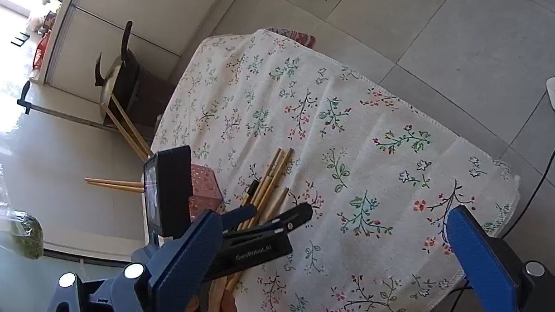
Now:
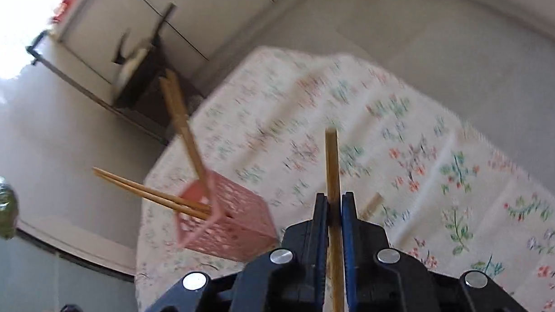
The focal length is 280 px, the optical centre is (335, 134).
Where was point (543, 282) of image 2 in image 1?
[421, 217]
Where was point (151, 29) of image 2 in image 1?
[120, 47]
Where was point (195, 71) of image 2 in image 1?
[172, 70]
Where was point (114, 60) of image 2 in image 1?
[96, 83]
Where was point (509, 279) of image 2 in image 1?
[385, 214]
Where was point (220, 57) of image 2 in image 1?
[192, 51]
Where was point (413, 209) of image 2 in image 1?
[302, 155]
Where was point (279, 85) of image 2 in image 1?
[213, 71]
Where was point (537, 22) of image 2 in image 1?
out of view
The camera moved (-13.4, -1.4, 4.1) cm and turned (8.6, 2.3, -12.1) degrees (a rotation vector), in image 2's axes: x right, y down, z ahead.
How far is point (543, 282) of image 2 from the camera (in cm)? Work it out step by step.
Same point in image 1: (421, 217)
Lens distortion: too large to triangulate
Depth by eye: about 16.3 cm
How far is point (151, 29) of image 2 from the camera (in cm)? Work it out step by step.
Same point in image 1: (120, 47)
Lens distortion: too large to triangulate
Depth by eye: about 92.8 cm
